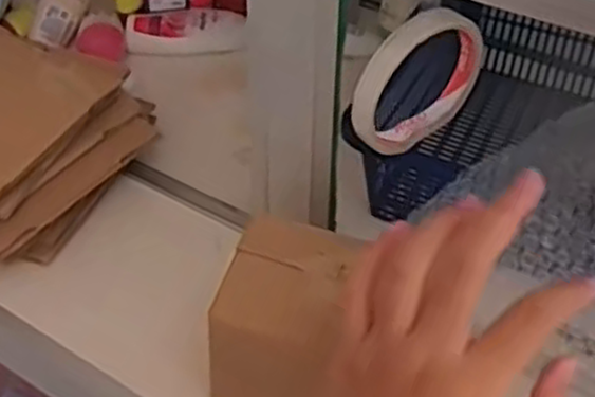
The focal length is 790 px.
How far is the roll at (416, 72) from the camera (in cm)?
44.8
